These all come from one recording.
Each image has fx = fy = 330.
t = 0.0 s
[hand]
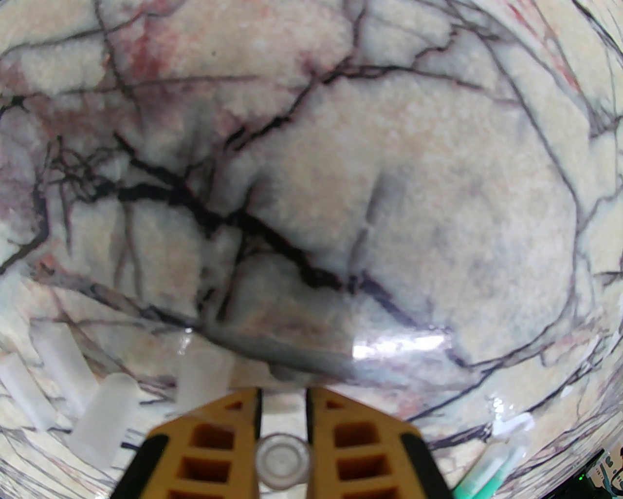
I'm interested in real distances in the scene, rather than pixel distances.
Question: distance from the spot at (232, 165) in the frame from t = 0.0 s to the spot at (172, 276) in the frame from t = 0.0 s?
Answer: The direct distance between the spot at (232, 165) in the frame from t = 0.0 s and the spot at (172, 276) in the frame from t = 0.0 s works out to 3.5 centimeters.

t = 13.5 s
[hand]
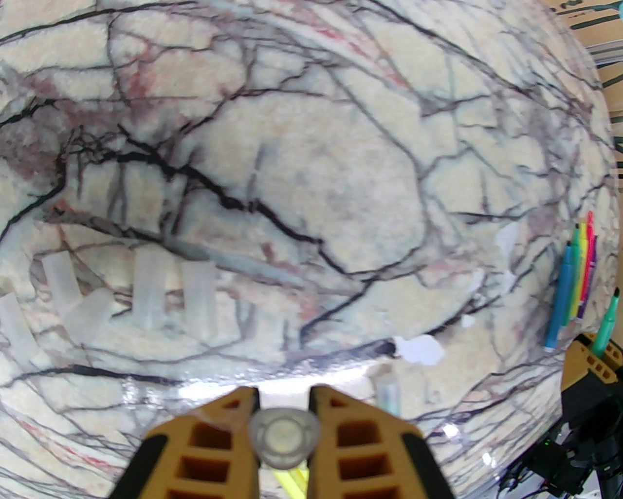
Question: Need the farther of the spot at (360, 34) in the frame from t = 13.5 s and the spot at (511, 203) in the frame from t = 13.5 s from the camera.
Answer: When the spot at (360, 34) in the frame from t = 13.5 s and the spot at (511, 203) in the frame from t = 13.5 s are compared by camera distance, the farther is the spot at (511, 203) in the frame from t = 13.5 s.

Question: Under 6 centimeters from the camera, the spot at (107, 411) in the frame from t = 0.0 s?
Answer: No

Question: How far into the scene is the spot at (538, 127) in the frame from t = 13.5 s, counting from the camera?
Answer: The spot at (538, 127) in the frame from t = 13.5 s has a depth from the camera of 22.0 centimeters.

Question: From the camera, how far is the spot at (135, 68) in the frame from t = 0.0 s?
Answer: The spot at (135, 68) in the frame from t = 0.0 s lies at roughly 7.1 centimeters from the camera.

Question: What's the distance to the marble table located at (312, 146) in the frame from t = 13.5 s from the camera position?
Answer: The marble table located at (312, 146) in the frame from t = 13.5 s has a depth from the camera of 16.1 centimeters.

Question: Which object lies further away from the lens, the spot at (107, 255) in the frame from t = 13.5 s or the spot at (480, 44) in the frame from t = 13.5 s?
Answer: Looking at the spot at (107, 255) in the frame from t = 13.5 s and the spot at (480, 44) in the frame from t = 13.5 s, the one further back is the spot at (480, 44) in the frame from t = 13.5 s.

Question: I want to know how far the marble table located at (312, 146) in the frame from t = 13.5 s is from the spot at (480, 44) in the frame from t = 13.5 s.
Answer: Between the marble table located at (312, 146) in the frame from t = 13.5 s and the spot at (480, 44) in the frame from t = 13.5 s, the distance is 19.5 centimeters.

